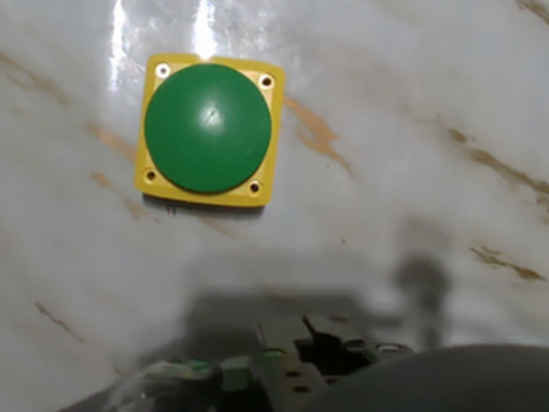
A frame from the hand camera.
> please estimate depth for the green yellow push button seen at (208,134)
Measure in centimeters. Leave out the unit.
34.4
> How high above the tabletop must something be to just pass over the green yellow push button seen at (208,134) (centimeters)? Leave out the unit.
8.5
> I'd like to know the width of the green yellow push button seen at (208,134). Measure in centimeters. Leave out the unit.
6.4
